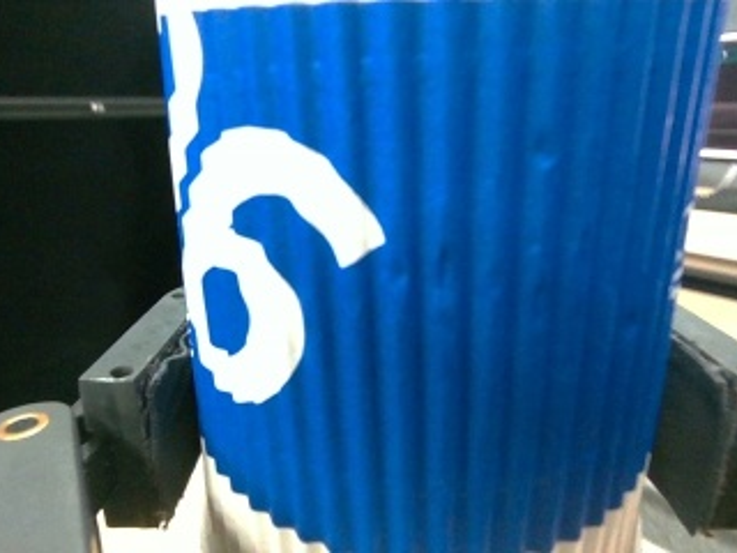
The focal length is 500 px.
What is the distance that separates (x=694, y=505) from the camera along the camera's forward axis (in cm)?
7.1

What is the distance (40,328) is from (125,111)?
21.53 inches

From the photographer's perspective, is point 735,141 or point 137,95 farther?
point 735,141

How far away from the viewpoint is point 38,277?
3.715 ft

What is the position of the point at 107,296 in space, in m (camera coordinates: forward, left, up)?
(1.265, 0.665, -0.050)

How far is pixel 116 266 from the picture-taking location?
4.129 ft

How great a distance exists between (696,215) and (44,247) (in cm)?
165.1

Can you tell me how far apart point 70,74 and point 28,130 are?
0.145 metres

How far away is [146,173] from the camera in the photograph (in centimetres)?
124.1

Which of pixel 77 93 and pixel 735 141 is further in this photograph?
pixel 735 141

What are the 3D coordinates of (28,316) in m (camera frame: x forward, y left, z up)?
(1.145, 0.786, -0.093)

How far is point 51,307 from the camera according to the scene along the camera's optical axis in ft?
3.855

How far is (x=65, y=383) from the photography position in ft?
4.107

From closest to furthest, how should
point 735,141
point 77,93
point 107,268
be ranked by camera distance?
point 77,93 < point 107,268 < point 735,141

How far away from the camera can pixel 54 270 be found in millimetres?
1154

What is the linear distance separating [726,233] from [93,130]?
1.520 meters

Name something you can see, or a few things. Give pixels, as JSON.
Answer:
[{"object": "blue cup", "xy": [431, 252]}]

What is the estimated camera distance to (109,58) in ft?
3.579
